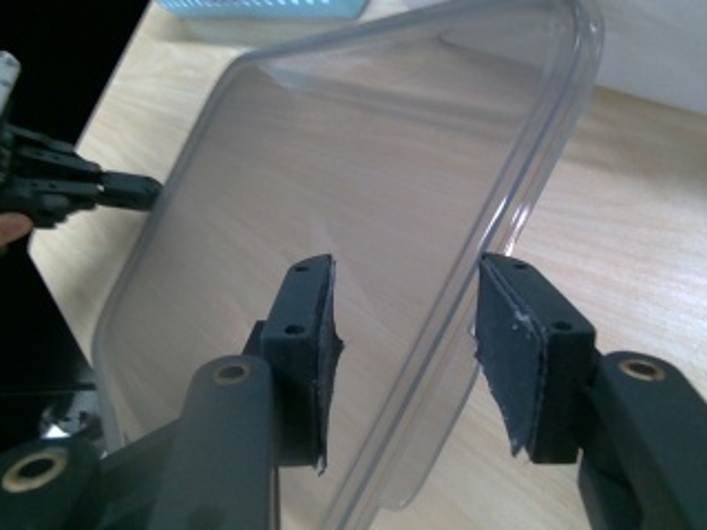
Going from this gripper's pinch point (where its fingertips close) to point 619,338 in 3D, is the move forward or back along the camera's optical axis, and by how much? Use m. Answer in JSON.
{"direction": "forward", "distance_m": 0.041}

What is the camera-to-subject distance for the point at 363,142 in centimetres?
25.1

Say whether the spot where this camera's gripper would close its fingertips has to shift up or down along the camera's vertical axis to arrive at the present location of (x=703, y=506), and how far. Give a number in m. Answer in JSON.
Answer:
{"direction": "down", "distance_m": 0.018}

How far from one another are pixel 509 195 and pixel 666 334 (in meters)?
0.07

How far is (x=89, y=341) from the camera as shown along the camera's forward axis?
38.5 centimetres

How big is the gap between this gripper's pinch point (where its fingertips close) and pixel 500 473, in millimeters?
92

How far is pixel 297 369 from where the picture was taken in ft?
0.25

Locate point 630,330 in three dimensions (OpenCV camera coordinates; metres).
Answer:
(0.089, 0.021, 0.152)

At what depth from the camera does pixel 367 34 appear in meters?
0.28

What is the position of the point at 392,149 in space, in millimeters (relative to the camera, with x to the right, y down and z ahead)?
(19, -57, 237)

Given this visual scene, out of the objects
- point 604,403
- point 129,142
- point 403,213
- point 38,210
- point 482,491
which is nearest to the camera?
point 604,403

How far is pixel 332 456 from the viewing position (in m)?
0.20

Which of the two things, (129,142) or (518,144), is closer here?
(518,144)

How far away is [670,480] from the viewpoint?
51 millimetres

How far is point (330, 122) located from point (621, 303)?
180mm

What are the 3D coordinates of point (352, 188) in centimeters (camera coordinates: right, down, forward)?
(0.0, -3.9, 24.5)

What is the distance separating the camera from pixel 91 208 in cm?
34.1

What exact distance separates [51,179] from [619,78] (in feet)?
1.11

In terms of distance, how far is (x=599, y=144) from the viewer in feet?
0.57

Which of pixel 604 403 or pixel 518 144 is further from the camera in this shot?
pixel 518 144

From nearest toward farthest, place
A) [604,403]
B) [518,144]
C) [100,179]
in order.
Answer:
1. [604,403]
2. [518,144]
3. [100,179]

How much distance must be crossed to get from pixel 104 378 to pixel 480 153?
0.982ft

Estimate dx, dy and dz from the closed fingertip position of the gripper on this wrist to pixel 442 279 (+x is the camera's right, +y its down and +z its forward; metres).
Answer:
(0.025, 0.000, 0.084)

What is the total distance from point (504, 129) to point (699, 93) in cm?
6.8

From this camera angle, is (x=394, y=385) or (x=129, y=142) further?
(x=129, y=142)

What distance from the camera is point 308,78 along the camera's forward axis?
0.975 feet

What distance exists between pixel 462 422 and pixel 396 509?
43 mm
